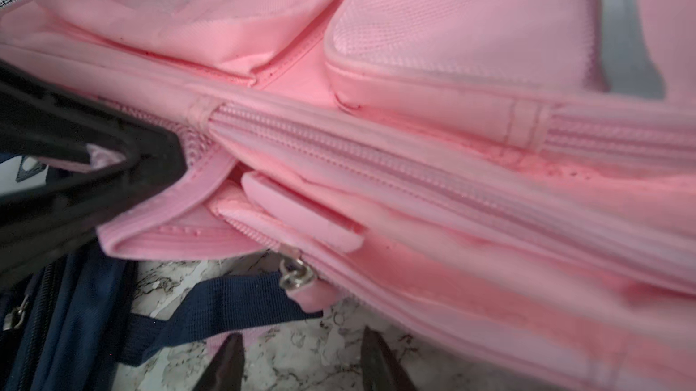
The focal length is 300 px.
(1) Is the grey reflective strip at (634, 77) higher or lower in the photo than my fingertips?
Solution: higher
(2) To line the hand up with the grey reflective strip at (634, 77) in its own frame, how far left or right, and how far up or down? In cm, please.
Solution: right by 7 centimeters; up by 8 centimeters
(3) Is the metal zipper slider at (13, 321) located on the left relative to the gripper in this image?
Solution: yes
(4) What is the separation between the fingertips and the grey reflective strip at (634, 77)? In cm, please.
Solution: 11 centimeters
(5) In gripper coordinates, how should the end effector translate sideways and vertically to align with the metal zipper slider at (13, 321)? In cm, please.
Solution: left by 16 centimeters; down by 5 centimeters
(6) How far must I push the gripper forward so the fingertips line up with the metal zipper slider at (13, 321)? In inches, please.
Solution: 2 inches
